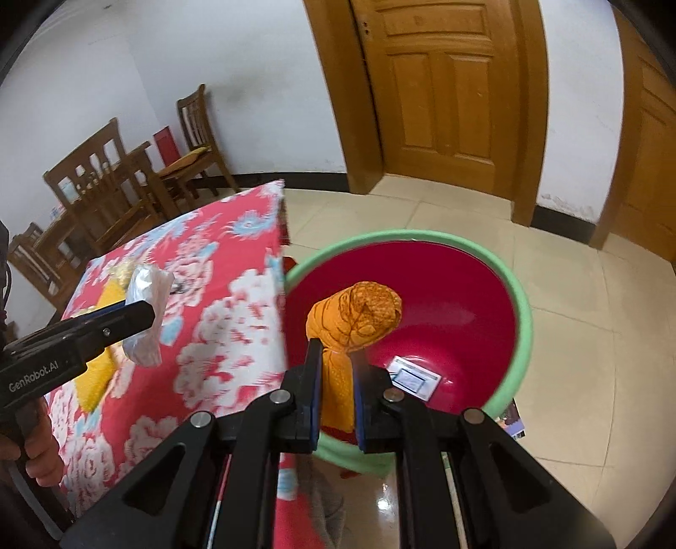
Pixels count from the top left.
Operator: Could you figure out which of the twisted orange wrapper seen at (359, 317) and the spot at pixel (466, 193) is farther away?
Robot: The spot at pixel (466, 193), by depth.
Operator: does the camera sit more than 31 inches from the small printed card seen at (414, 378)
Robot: no
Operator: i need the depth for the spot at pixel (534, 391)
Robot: Depth: 21.4 inches.
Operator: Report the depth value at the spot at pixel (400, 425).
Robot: Around 2.6 inches.
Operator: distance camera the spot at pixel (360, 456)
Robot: 5.9 inches, roughly.
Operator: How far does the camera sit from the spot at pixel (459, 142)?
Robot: About 43.4 inches.
